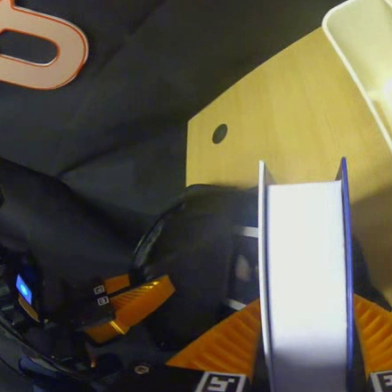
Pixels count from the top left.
Query: From the camera, how far is the book at column 306, row 300 (centimetres)? Roughly is fine.
Result: 10 cm
Query: How far does the camera sit from the surface at column 115, row 150 (centimetres)? Roughly is fine.
Result: 96 cm
Query: How long would a straight line from the surface at column 112, row 76 to the book at column 306, row 300 be (centimetres)? Roughly is fine.
Result: 68 cm
Query: Give me the depth of the surface at column 88, row 114. Answer in centimetres. Roughly is fine.
Result: 74 cm
Query: The surface at column 341, row 84 or the surface at column 112, row 76: which one is nearer the camera?
Result: The surface at column 341, row 84
